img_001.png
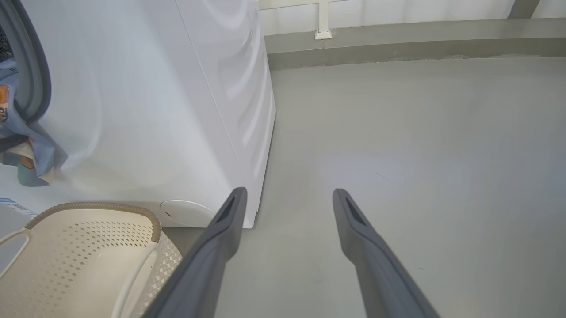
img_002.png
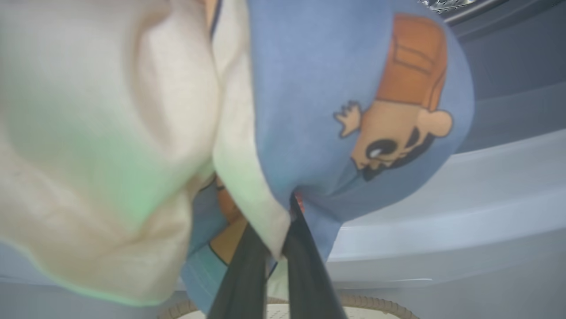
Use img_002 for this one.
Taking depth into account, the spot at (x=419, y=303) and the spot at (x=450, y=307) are 0.058m apart.
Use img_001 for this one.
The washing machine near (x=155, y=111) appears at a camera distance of 0.219m.
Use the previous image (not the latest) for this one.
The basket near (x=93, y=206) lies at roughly 0.363m from the camera.
